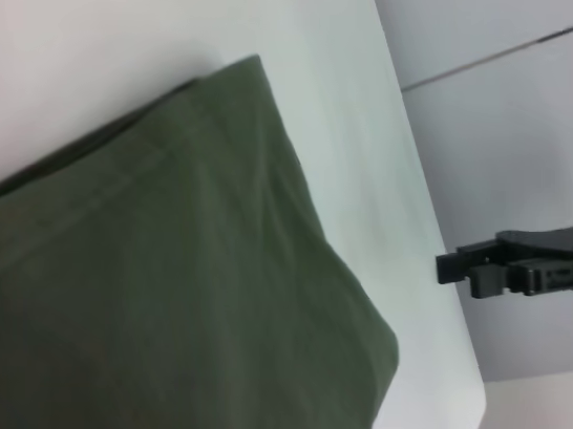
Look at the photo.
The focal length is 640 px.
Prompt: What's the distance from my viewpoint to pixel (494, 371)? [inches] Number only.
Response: 30.8

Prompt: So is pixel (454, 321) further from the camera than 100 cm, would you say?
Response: No

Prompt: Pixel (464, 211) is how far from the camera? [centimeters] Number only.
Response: 78.8

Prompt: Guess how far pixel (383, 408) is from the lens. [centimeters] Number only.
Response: 47.6

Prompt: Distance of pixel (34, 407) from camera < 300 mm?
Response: Yes

